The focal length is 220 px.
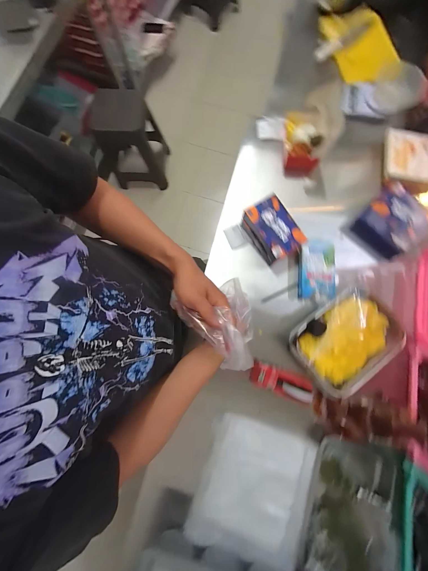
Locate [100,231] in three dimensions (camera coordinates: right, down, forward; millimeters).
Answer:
(-200, -102, 393)

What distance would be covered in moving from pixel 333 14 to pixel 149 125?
3.634 ft

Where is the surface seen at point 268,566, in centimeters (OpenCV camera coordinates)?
(13.8, 67.3, 58.7)

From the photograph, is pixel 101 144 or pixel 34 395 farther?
pixel 101 144

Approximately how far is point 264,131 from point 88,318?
2.865 feet

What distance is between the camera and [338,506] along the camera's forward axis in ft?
2.016

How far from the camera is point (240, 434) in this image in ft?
2.251

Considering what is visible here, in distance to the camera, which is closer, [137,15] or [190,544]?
[190,544]

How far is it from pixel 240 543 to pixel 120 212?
857mm

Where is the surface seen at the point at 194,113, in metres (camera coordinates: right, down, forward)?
(-0.169, -1.609, 1.910)

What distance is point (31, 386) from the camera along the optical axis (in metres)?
0.192

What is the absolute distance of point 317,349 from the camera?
2.063ft

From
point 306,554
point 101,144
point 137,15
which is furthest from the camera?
point 137,15

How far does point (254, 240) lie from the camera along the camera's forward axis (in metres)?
0.684

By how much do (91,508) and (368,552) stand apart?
0.679 m

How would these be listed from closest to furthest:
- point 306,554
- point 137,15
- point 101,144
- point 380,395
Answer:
point 306,554 → point 380,395 → point 101,144 → point 137,15

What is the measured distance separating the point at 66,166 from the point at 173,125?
2.070m

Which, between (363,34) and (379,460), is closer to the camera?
(379,460)

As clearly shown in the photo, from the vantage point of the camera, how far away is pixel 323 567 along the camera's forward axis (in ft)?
1.884

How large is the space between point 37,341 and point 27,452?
0.275ft

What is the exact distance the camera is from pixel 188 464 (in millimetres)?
654

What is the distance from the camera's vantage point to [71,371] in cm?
22.6

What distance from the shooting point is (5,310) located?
17.8 centimetres
